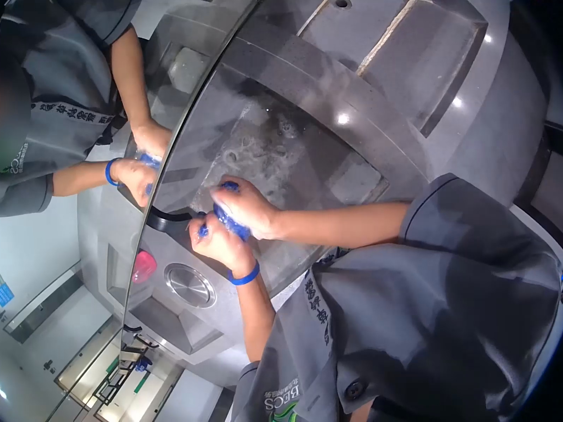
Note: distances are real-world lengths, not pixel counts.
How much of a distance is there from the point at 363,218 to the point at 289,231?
0.361 ft

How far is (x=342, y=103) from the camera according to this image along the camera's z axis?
37.9 cm

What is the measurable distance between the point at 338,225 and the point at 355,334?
159mm

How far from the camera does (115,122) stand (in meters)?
0.43

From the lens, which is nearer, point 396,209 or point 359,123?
point 396,209

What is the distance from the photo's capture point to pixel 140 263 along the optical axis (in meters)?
0.61

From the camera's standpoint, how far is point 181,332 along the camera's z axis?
1.04 m

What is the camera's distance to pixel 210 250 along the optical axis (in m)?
0.32

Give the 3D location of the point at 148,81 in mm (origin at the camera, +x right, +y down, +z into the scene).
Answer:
(-328, -335, 402)

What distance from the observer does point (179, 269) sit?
644 mm

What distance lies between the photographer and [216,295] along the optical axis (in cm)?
64.9

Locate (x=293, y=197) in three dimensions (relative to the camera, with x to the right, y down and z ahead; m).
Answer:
(0.034, -0.039, 0.626)

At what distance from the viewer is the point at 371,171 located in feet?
1.60

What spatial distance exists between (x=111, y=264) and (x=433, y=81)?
133.9cm

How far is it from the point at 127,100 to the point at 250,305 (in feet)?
1.36

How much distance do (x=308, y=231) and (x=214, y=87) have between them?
371 millimetres

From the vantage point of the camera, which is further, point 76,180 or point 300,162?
point 300,162

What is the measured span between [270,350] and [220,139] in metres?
0.56

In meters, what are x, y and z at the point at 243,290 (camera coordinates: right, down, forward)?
(-0.059, 0.130, 0.335)

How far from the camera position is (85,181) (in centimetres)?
29.3
